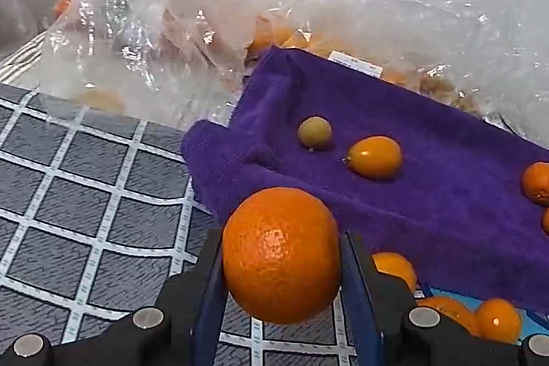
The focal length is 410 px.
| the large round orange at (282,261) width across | 3.1 cm |
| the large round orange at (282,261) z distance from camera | 9.7 cm |
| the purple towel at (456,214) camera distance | 28.8 cm |
